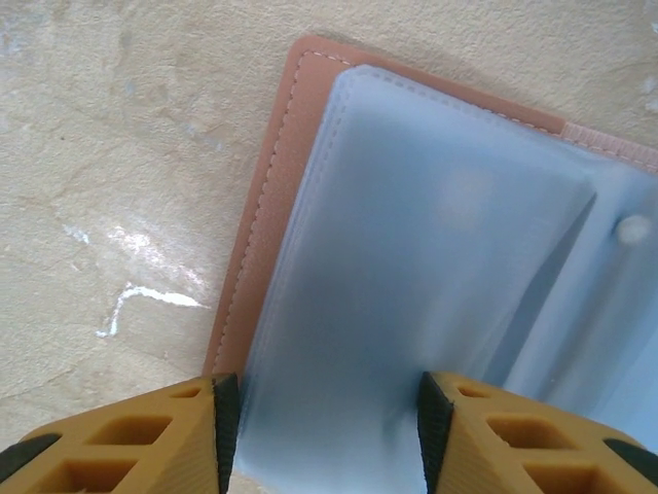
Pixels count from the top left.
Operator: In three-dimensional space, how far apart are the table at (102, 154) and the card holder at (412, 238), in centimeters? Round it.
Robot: ~7 centimeters
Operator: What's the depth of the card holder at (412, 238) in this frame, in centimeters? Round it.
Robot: ~8 centimeters
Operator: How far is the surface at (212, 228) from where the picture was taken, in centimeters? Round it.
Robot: ~10 centimeters
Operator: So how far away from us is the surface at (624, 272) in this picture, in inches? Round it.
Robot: ~3 inches
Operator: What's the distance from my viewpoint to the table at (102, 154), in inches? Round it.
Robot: ~4 inches
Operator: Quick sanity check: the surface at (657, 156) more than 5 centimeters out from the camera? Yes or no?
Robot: yes
